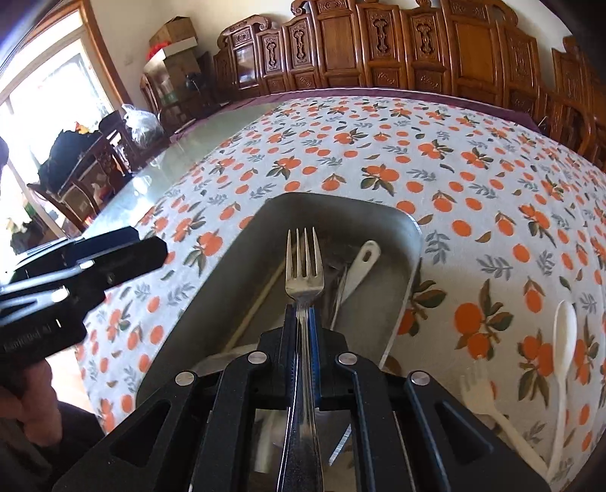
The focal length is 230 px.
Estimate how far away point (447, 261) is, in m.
0.169
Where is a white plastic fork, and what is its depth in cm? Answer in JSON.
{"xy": [478, 398], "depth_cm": 9.9}
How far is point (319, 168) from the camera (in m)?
0.297
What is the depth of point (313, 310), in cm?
11.6
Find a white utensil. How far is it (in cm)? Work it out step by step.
Pixel: (369, 253)
Endpoints: (342, 293), (376, 242)
Apparent size = √((376 - 342)² + (293 - 242)²) = 61 px
Physical size ≈ 4.7 cm
Distance from the camera = focal length × physical size / apparent size = 230 × 4.7 / 61 = 17.7 cm
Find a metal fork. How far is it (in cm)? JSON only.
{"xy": [299, 287], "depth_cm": 14.1}
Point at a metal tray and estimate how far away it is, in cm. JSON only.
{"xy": [369, 318], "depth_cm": 15.9}
